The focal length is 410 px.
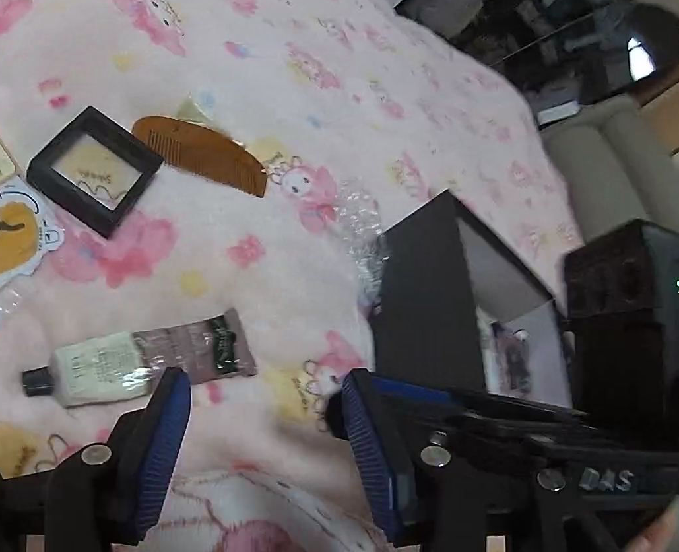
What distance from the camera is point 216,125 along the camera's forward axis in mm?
310

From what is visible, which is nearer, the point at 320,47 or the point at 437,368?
the point at 437,368

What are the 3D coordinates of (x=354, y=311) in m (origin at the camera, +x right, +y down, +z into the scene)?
(0.013, 0.030, 0.346)

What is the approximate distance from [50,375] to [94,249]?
0.078 metres

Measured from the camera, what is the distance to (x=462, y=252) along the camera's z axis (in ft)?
1.076

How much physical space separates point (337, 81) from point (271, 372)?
412 mm

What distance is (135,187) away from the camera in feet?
0.744

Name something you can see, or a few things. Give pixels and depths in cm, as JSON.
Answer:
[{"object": "black framed case", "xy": [95, 168], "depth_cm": 21.8}, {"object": "hand cream tube", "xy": [141, 360], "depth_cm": 19.8}, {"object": "black box", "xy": [425, 280], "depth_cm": 34.6}, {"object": "brown comb", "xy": [207, 155], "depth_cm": 29.4}]

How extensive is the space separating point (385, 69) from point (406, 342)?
546 millimetres

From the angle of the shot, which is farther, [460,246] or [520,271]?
[520,271]

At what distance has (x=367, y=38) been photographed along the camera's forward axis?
2.248ft

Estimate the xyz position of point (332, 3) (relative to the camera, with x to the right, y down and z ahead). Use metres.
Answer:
(0.010, -0.518, 0.654)

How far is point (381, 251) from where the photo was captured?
15.90 inches

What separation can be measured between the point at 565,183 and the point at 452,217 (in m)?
1.174

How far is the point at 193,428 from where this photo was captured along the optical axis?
205mm

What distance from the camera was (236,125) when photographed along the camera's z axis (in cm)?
33.4

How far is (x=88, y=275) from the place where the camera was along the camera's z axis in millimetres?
193

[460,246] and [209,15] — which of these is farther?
[209,15]
